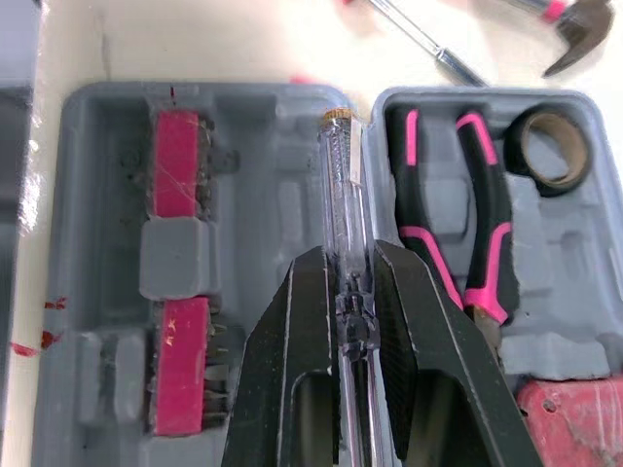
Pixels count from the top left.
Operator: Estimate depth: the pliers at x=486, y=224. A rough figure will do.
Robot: The depth is 16 cm.
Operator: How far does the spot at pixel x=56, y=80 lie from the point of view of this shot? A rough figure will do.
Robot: Estimated at 16 cm.
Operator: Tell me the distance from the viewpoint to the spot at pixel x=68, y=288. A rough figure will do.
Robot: I'd estimate 13 cm.
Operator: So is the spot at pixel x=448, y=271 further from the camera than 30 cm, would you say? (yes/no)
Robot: no
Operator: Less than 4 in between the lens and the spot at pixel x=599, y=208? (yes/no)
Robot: no
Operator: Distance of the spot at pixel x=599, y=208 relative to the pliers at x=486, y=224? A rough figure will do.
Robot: I get 6 cm.
